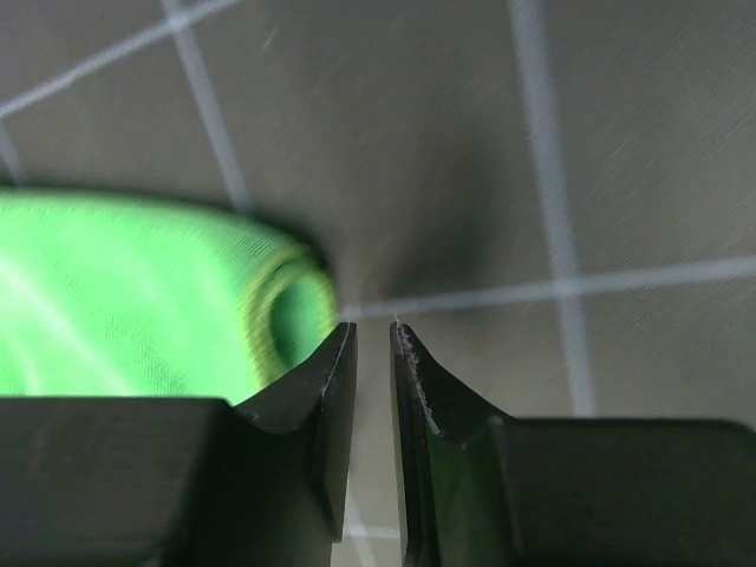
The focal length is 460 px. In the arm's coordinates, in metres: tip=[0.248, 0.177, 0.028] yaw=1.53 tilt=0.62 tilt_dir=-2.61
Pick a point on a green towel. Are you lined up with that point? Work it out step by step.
Green towel: at (132, 295)
Going straight down, the gripper lands at: (389, 318)
Error right in the picture ≈ -0.095 m
Error up in the picture ≈ 0.002 m
Picture right, in the arm's axes = (cos(yaw), sin(yaw)) = (cos(1.53), sin(1.53)) = (0.041, 0.999)
Picture up, in the arm's axes = (-sin(yaw), cos(yaw)) = (-0.999, 0.041)
Move = error right × picture right + error up × picture up = -0.095 × (0.041, 0.999) + 0.002 × (-0.999, 0.041) = (-0.006, -0.095) m
New position = tip + move = (0.248, 0.177) + (-0.006, -0.095) = (0.242, 0.082) m
Length of the move = √((-0.006)² + (-0.095)²) = 0.095 m
Lined up (within 0.02 m)? 0.095 ≥ 0.02, so no
